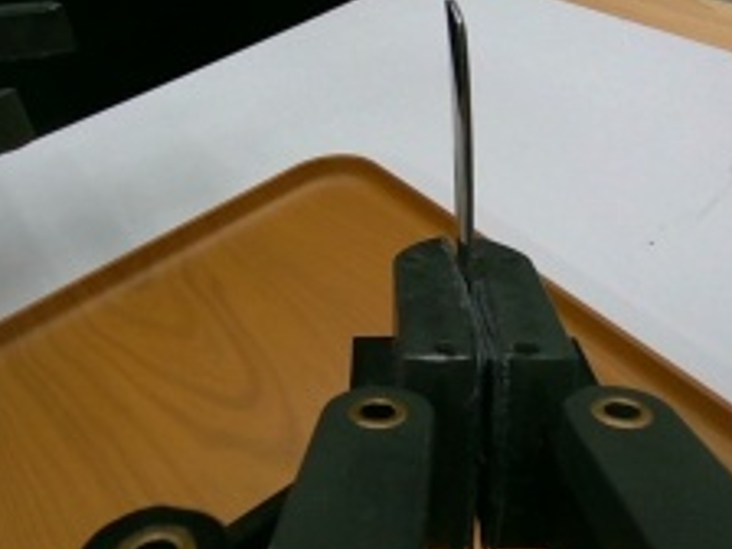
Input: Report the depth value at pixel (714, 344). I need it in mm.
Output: approximately 266 mm
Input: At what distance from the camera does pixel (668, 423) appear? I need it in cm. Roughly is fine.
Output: approximately 7 cm
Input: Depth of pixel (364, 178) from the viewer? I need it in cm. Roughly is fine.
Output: approximately 38 cm
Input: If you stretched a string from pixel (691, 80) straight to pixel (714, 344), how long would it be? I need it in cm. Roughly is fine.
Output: approximately 20 cm
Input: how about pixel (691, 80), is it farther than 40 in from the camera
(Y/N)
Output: N
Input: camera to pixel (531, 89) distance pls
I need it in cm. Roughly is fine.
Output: approximately 43 cm
